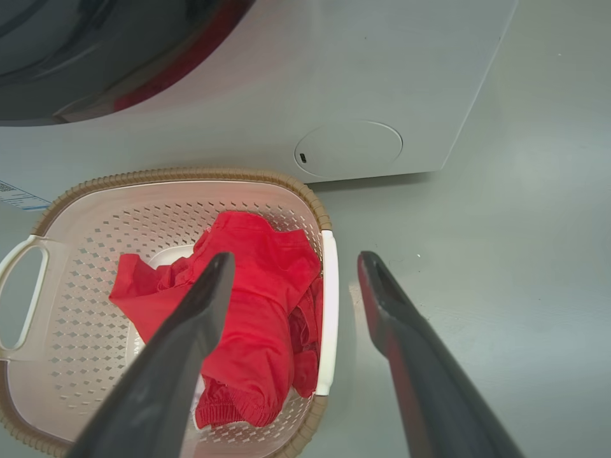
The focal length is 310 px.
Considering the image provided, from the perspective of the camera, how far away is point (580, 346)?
10.57 inches

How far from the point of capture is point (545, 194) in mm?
333

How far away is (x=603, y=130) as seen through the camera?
0.343m

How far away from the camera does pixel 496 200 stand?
13.55 inches

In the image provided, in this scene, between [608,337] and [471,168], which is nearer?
[608,337]

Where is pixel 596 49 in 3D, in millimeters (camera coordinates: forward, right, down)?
(383, 359, -223)

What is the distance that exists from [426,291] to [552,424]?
0.511ft

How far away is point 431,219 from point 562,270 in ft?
0.439

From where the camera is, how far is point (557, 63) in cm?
39.0

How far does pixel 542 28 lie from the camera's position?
16.36 inches

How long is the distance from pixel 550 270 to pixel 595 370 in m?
0.096

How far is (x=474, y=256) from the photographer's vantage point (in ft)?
1.073

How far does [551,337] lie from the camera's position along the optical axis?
0.279 meters

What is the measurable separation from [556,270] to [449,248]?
0.101m

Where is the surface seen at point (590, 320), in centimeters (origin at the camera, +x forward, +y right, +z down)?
(27.5, 26.4, 8.4)

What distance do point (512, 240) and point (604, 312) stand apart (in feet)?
0.333

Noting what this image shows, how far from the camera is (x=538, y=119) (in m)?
0.368

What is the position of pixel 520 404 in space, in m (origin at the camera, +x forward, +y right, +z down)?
(0.266, 0.195, 0.158)

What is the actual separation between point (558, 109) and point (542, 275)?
0.206 meters
